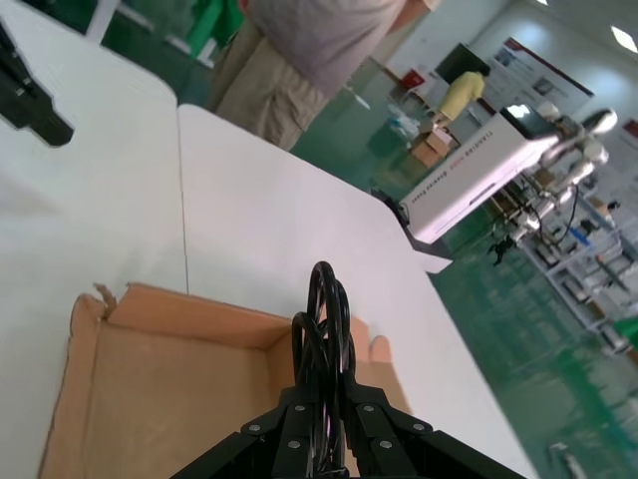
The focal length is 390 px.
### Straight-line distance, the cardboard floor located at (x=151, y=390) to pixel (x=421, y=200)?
1.97 m

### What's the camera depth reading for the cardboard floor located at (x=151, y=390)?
The depth is 0.31 m.

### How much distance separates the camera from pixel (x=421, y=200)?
Depth: 2.13 m.

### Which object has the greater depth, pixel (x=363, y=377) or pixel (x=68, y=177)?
Pixel (x=363, y=377) lies farther out.

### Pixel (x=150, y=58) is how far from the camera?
2.30 m from the camera.

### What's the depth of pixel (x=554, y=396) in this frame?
It's roughly 2.59 m from the lens.

